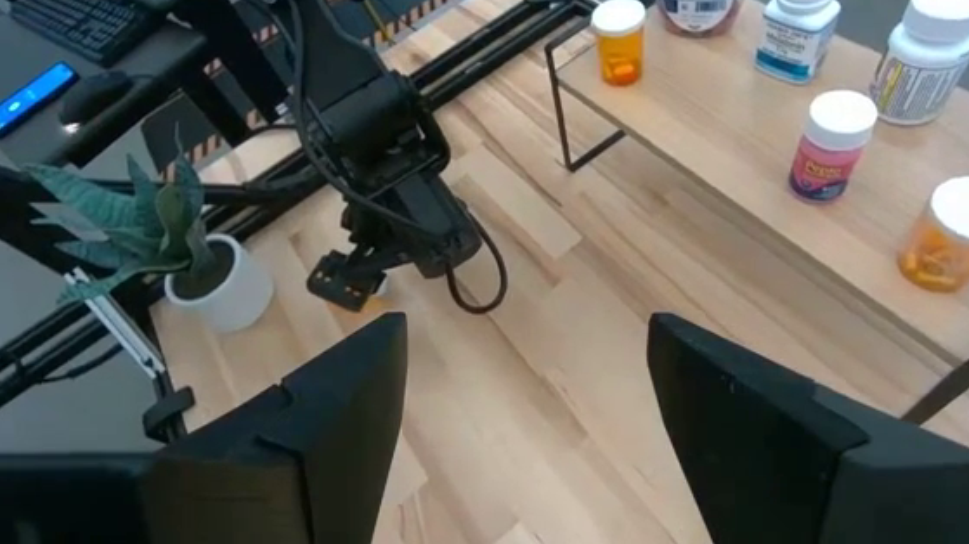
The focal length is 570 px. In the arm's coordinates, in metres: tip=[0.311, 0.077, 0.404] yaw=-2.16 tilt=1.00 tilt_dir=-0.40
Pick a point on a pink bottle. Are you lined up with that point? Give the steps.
Pink bottle: pixel (841, 110)
Going straight down, the gripper lands: below the picture
Offset right in the picture ≈ 0.173 m
Offset up in the picture ≈ 0.225 m
Picture right, in the arm's axes = (cos(yaw), sin(yaw)) = (cos(-2.16), sin(-2.16)) = (-0.556, -0.831)
Picture up, in the arm's axes = (-sin(yaw), cos(yaw)) = (0.831, -0.556)
Move = offset right · picture right + offset up · picture up = 0.173 · (-0.556, -0.831) + 0.225 · (0.831, -0.556) = (0.091, -0.269) m
Target = tip + move = (0.311, 0.077) + (0.091, -0.269) = (0.402, -0.192) m
Length of the move = √(0.091² + (-0.269)²) = 0.284 m
Lined up (within 0.02 m)? 0.284 ≥ 0.02, so no
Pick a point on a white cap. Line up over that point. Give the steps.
White cap: pixel (949, 7)
Going straight down, the gripper lands: below the picture
Offset right in the picture ≈ 0.245 m
Offset up in the picture ≈ 0.273 m
Picture right, in the arm's axes = (cos(yaw), sin(yaw)) = (cos(-2.16), sin(-2.16)) = (-0.556, -0.831)
Picture up, in the arm's axes = (-sin(yaw), cos(yaw)) = (0.831, -0.556)
Move = offset right · picture right + offset up · picture up = 0.245 · (-0.556, -0.831) + 0.273 · (0.831, -0.556) = (0.091, -0.355) m
Target = tip + move = (0.311, 0.077) + (0.091, -0.355) = (0.402, -0.278) m
Length of the move = √(0.091² + (-0.355)²) = 0.366 m
Lined up before moving (within 0.02 m)? 0.366 ≥ 0.02, so no
